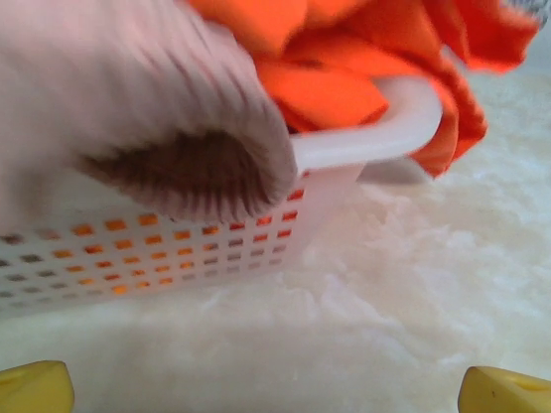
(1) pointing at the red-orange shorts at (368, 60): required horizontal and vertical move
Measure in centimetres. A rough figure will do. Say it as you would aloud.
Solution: right four centimetres; up seven centimetres
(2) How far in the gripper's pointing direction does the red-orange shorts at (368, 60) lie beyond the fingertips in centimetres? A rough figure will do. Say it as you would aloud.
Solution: eight centimetres
